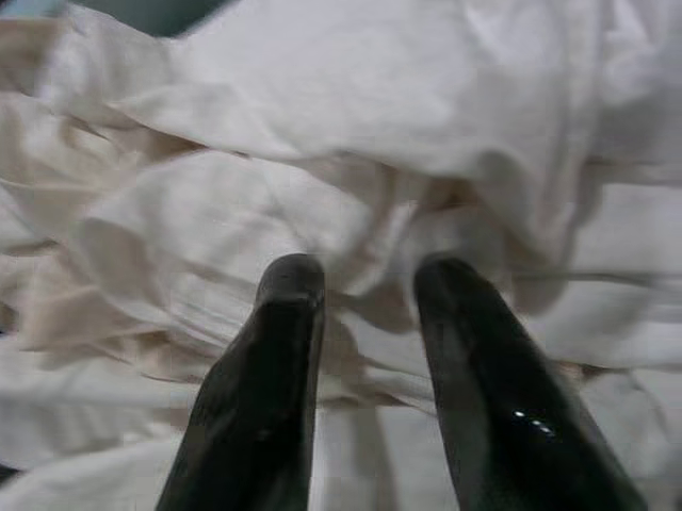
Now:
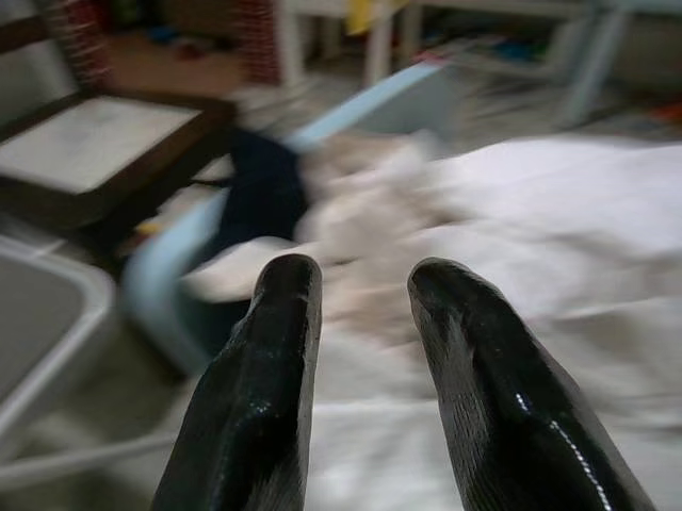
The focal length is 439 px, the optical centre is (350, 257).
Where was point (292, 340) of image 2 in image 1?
on the gripper
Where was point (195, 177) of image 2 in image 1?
out of view
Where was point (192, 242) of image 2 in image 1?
out of view
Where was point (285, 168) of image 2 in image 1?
out of view
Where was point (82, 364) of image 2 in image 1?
out of view
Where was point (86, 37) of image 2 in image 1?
out of view
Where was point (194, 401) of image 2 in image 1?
on the gripper
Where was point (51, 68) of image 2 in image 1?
out of view
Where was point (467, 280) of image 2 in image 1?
on the gripper
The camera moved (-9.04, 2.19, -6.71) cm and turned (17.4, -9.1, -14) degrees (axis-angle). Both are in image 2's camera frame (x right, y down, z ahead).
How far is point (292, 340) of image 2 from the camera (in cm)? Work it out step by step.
In image 1: it moves with the camera, so can't triangulate
Depth ≈ 6.5 cm
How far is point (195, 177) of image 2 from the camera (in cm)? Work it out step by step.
In image 1: out of view, so can't triangulate
Depth ≈ 82.3 cm
